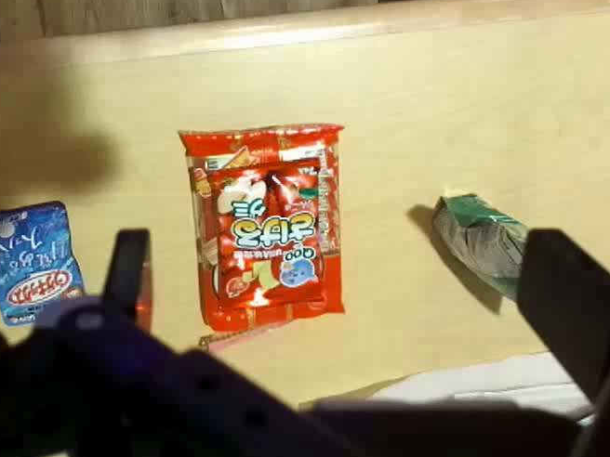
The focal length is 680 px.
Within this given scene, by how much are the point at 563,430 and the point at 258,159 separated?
0.545 metres

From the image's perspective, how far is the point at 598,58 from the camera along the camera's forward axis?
0.694 m

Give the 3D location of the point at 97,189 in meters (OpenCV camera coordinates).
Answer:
(-0.195, -0.037, 0.622)

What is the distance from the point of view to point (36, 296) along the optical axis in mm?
641

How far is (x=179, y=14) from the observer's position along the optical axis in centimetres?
132.2

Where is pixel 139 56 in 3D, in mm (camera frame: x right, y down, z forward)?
(-149, -156, 594)

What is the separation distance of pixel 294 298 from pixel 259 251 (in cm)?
6.5

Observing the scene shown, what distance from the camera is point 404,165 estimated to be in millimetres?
685

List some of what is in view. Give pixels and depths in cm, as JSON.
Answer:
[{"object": "blue packet", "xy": [33, 266], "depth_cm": 63.0}, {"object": "red packet", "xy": [271, 236], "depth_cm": 65.3}]

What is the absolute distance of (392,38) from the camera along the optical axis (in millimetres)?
643

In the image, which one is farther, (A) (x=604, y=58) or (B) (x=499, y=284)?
(A) (x=604, y=58)

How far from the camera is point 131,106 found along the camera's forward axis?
60.5 centimetres

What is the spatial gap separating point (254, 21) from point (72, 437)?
0.554m

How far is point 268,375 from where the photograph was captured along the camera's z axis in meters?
0.730

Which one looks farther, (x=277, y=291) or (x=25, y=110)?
(x=277, y=291)

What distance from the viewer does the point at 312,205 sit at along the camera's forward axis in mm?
656

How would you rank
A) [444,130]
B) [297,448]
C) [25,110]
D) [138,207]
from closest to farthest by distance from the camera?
[297,448] < [25,110] < [138,207] < [444,130]

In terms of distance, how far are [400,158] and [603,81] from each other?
0.210 m
